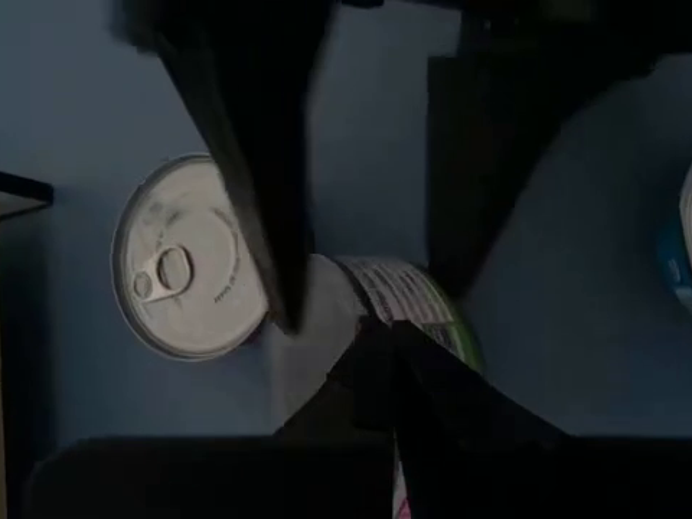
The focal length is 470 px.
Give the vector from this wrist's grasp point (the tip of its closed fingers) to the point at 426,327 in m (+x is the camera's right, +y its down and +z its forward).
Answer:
(0.008, -0.003, 0.009)

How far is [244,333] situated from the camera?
0.182 metres

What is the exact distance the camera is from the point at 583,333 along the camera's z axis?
167 millimetres

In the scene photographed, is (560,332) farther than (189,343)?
No

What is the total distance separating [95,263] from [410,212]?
0.575 ft

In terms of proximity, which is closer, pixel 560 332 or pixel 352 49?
pixel 560 332

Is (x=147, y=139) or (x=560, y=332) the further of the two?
(x=147, y=139)

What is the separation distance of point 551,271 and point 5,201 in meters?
0.303

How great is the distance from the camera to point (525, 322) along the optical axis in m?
0.174

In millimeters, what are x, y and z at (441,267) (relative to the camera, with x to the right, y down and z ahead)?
(28, 2, 138)

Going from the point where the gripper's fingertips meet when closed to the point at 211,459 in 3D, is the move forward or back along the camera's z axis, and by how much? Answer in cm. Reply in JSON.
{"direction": "back", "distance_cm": 7.4}

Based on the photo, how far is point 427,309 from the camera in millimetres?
124

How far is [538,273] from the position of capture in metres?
0.174

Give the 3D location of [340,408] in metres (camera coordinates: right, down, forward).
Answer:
(-0.001, 0.021, 0.065)

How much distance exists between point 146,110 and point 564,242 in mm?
216

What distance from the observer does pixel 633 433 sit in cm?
15.9

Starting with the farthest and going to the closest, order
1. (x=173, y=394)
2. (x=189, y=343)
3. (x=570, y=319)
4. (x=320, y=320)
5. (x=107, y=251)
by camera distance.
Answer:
(x=107, y=251) → (x=173, y=394) → (x=189, y=343) → (x=570, y=319) → (x=320, y=320)

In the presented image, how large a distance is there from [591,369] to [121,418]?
0.222m

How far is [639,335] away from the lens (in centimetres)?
16.0

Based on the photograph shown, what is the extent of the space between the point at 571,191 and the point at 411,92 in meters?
0.077

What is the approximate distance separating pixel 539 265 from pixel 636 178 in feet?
0.149

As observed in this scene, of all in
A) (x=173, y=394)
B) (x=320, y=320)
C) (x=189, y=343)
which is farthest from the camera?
(x=173, y=394)

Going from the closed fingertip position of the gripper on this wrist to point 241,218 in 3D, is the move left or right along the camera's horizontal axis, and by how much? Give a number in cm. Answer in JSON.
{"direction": "left", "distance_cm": 3.6}

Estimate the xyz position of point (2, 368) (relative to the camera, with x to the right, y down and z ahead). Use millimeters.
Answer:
(-203, 64, 276)

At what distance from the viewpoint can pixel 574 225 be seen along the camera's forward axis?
17.1 cm

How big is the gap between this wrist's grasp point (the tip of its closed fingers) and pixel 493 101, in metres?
0.067

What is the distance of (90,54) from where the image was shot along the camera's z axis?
0.881 ft
